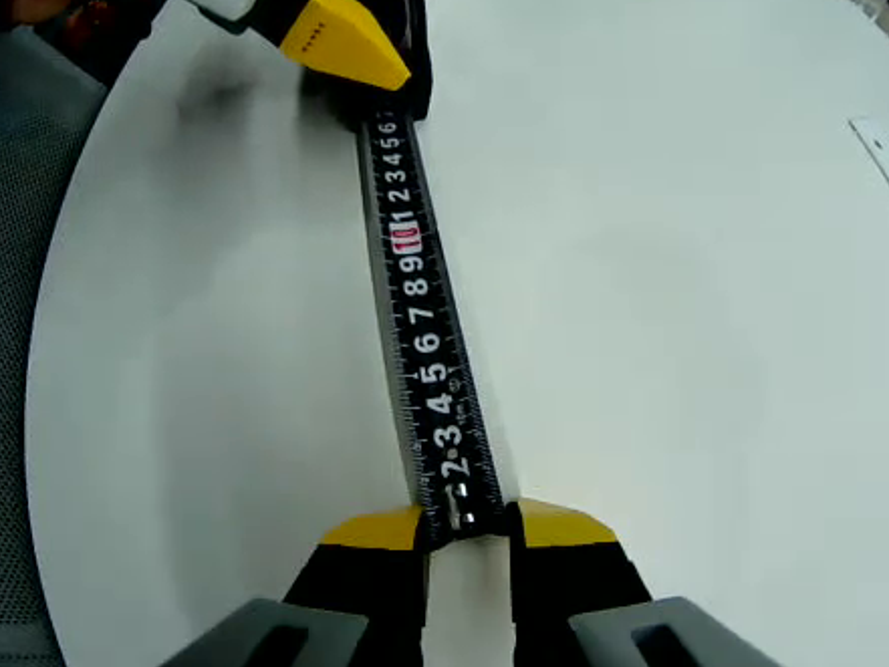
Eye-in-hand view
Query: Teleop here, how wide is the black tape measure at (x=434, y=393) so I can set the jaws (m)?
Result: Maybe 0.023 metres.
